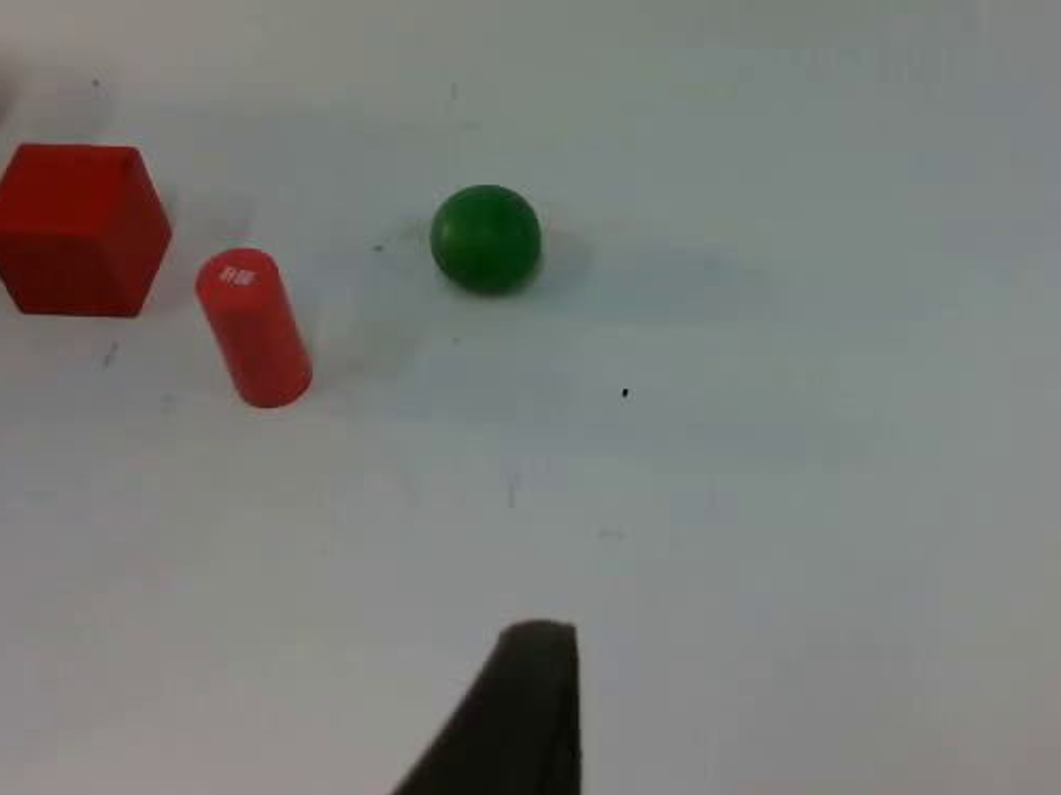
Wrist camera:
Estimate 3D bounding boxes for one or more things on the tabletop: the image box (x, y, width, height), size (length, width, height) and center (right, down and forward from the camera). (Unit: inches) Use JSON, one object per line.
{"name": "red cylinder", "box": [196, 249, 117, 159], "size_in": [1.1, 0.9, 2.4], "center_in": [-3.9, -0.9, 19.3]}
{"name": "green ball", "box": [430, 185, 112, 110], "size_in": [1.7, 1.2, 1.5], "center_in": [-0.7, -2.3, 20.7]}

